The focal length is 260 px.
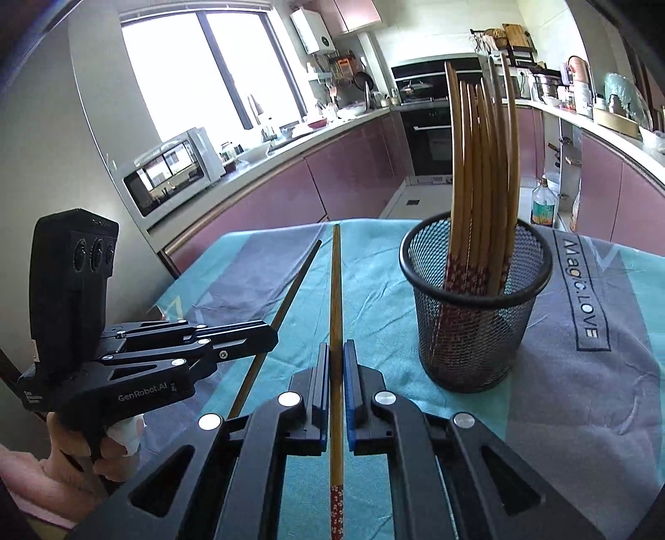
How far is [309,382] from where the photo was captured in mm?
89

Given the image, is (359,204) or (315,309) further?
(359,204)

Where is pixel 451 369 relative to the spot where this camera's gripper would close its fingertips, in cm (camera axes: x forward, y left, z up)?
(1.5, -7.3, -1.5)

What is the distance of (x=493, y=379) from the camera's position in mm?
141

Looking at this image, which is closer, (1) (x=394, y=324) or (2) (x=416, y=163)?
(1) (x=394, y=324)

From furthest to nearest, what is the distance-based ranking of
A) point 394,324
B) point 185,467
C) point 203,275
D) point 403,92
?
point 403,92 > point 203,275 > point 394,324 > point 185,467

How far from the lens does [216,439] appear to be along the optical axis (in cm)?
5.7

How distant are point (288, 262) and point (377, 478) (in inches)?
11.39

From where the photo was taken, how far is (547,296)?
17.4cm

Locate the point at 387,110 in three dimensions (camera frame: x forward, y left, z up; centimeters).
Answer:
(171.4, -44.3, 147.6)

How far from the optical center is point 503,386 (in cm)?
14.2

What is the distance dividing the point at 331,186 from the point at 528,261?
1183mm

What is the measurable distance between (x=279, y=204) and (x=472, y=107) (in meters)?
0.87

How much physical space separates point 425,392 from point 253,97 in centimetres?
152.1

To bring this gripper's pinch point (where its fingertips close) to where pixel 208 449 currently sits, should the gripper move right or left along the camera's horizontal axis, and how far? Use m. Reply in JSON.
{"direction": "left", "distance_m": 0.035}

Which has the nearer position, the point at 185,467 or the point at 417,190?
the point at 185,467

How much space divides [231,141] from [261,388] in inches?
59.28

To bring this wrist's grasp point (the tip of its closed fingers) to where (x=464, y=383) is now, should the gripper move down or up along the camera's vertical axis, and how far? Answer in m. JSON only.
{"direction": "down", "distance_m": 0.027}

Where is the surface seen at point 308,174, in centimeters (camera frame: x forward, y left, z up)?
(103.0, 11.1, 49.5)

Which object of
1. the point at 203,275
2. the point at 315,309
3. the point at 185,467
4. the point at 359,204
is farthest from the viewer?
the point at 359,204

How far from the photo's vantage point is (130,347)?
4.99 inches

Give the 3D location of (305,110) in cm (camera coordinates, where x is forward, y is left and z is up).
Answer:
(187.6, 25.9, 159.3)

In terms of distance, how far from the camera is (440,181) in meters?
2.02

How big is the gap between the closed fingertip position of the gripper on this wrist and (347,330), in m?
0.10

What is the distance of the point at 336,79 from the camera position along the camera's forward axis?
1.84 m

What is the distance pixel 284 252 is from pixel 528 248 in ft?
1.06

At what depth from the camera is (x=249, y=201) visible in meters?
0.79
